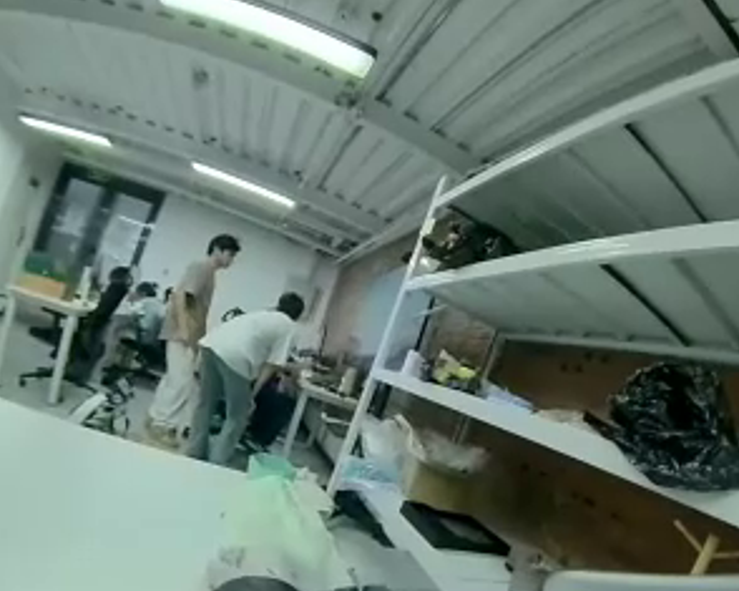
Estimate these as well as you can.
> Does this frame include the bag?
yep
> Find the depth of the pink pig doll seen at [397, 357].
This photo doesn't show any pink pig doll.
